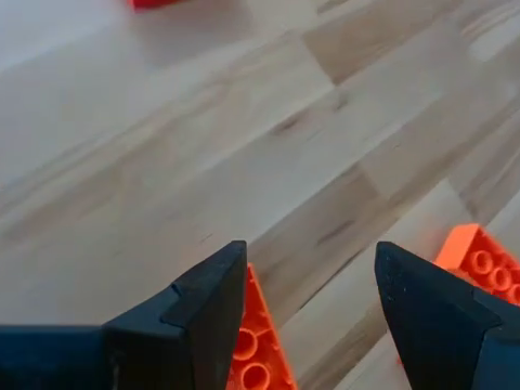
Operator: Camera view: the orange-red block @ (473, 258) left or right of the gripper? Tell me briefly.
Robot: Should be right.
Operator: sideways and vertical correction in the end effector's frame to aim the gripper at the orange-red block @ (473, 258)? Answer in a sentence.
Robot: The gripper should go 0.097 metres right and 0.044 metres down.
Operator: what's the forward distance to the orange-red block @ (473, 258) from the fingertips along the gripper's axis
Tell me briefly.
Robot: 0.079 metres from the fingertips.
